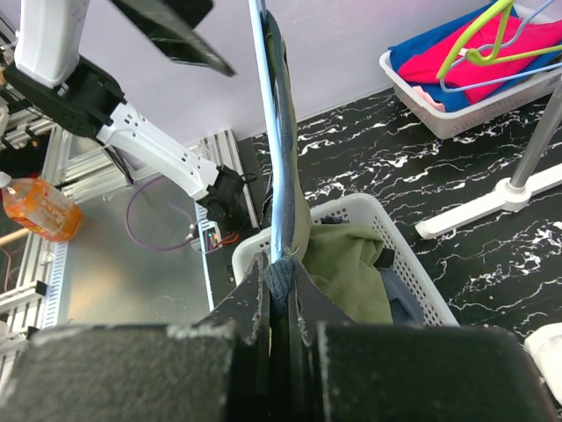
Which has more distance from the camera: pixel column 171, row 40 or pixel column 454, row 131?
pixel column 454, row 131
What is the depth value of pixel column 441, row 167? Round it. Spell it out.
seventy centimetres
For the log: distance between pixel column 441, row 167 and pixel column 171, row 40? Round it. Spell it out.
sixty-one centimetres
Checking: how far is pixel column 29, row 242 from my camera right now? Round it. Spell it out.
eighty-seven centimetres
